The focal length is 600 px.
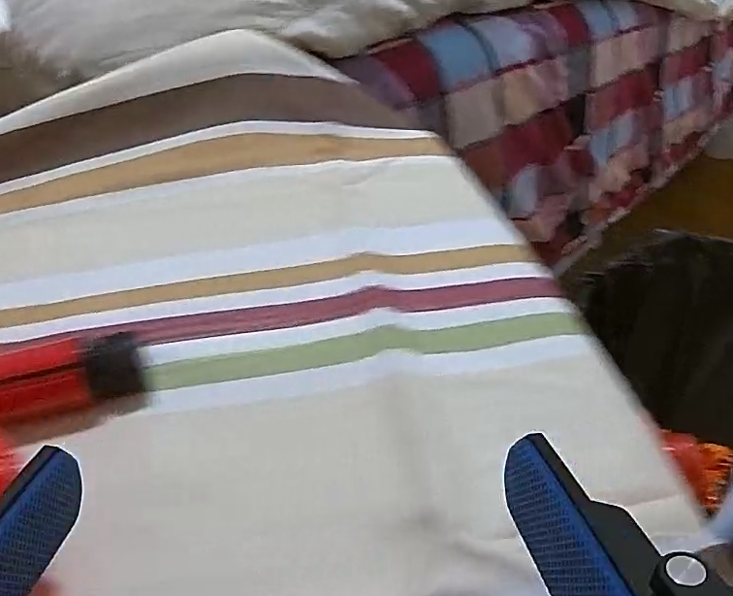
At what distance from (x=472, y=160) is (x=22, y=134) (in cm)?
39.4

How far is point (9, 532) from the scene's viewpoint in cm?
7.8

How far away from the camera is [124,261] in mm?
238

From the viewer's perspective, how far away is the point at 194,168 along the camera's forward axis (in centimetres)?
27.9

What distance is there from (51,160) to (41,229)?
0.175ft

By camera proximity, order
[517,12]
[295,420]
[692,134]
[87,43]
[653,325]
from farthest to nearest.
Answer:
[692,134] → [517,12] → [87,43] → [653,325] → [295,420]

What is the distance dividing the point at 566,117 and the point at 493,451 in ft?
1.868

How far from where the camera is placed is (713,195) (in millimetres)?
1367

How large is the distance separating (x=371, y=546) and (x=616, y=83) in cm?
72.3

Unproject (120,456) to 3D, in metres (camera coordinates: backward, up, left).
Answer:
(-0.169, -0.050, 0.075)

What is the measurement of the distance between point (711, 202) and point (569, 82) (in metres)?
0.988

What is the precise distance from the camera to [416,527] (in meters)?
0.151

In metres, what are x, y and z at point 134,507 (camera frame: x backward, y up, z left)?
(-0.157, -0.062, 0.066)

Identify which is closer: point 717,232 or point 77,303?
point 77,303

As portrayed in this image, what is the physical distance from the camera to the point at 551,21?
22.23 inches

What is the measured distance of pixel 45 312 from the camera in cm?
21.7

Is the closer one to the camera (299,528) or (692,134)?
(299,528)

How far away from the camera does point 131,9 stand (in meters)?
0.413

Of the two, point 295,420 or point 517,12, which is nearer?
point 295,420

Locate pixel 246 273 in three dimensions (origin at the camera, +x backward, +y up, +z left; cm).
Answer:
(-22.9, 1.0, 4.7)

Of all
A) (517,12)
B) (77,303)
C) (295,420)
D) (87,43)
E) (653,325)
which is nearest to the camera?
(295,420)

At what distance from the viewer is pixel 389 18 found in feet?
1.406

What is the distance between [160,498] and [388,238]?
135 mm
